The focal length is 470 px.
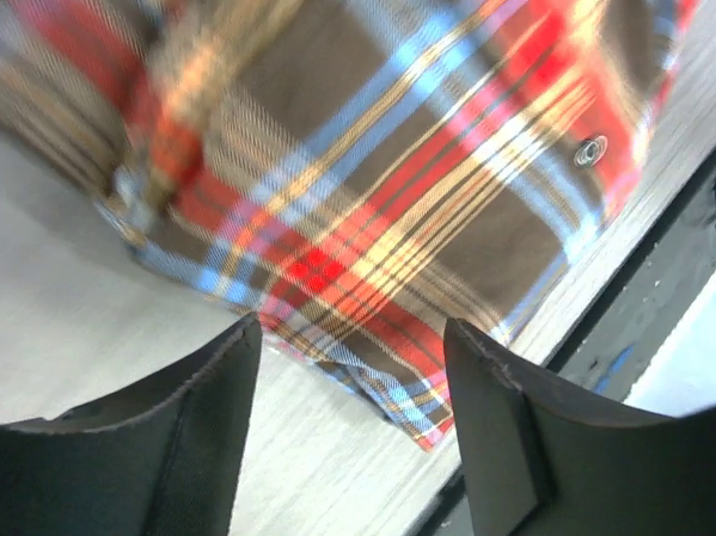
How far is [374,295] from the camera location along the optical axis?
18.7 cm

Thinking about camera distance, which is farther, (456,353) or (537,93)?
(537,93)

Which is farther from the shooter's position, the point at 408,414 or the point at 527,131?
the point at 408,414

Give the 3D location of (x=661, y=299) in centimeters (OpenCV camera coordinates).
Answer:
(25.8, 2.7, 39.1)

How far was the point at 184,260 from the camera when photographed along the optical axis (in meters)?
0.158

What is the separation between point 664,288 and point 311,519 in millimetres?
336

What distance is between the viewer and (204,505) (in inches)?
3.77

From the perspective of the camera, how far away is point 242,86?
14.0cm

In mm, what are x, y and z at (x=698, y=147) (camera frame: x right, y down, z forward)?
(265, -94, 355)

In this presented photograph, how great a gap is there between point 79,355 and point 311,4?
5.53 inches

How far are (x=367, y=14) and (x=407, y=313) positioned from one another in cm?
10.7

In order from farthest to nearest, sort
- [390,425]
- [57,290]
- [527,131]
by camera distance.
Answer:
[390,425] > [527,131] > [57,290]

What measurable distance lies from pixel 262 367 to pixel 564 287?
0.214m

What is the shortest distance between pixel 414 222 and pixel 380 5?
0.076 m

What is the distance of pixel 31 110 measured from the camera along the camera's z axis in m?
0.125

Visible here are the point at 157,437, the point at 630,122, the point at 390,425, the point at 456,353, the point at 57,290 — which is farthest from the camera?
the point at 390,425

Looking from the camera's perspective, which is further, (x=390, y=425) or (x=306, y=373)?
(x=390, y=425)

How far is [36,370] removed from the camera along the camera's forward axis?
6.32 inches

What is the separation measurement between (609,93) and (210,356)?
18.7cm

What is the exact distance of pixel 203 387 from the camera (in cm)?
9.4

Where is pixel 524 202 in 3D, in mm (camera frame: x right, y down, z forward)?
(68, -27, 189)

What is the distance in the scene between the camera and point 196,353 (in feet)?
0.361

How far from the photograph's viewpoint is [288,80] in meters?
0.143
